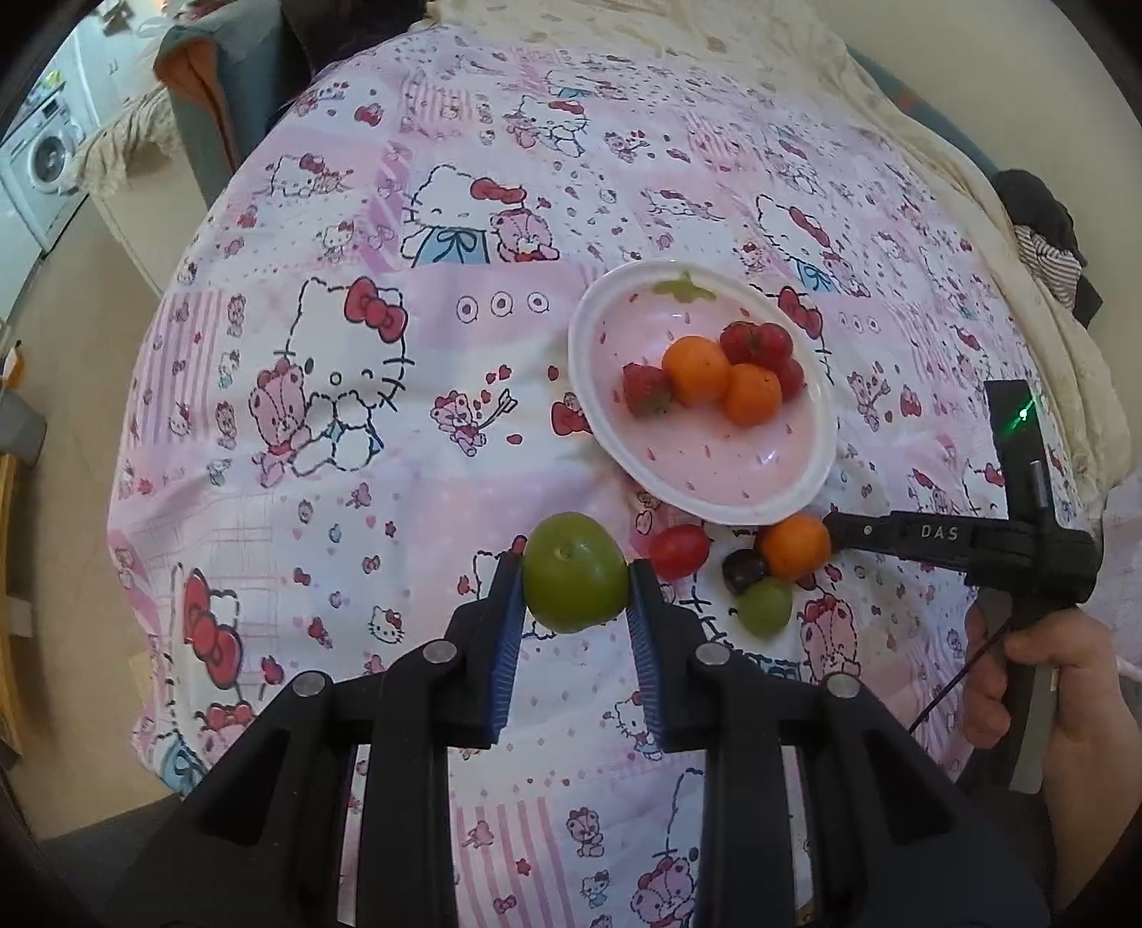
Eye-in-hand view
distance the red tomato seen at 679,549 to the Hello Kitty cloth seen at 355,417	19 centimeters.
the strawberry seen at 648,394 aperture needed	3 centimeters.
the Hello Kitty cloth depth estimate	22 centimeters.
